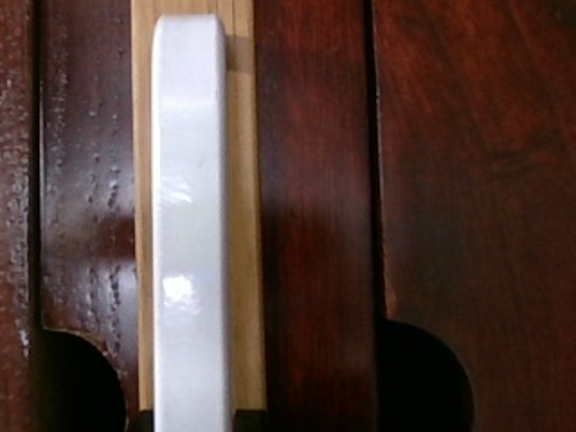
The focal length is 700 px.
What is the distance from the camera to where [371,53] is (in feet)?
0.541

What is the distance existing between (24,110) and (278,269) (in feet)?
0.232

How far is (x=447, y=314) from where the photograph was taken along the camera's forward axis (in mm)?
164

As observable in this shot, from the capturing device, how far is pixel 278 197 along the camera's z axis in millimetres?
162

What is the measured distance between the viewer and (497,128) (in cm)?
16.5

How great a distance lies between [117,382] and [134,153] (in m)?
0.054

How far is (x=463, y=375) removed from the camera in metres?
0.166

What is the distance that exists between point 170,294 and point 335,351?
0.046m

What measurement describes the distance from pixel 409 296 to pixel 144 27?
87 millimetres

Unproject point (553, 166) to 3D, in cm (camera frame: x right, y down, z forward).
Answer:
(6.2, -1.2, 16.6)

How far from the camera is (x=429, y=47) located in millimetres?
165

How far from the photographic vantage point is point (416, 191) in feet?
0.538

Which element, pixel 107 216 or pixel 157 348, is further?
pixel 107 216

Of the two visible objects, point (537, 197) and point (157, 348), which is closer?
point (157, 348)

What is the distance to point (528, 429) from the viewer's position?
0.165m

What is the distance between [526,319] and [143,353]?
8.8 cm

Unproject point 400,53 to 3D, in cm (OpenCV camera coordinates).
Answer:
(2.6, -3.8, 16.4)

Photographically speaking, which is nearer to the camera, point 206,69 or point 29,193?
point 206,69

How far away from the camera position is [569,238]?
166mm

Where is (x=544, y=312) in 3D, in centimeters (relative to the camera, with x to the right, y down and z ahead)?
(5.9, 2.2, 16.5)

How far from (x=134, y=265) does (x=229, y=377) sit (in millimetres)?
40
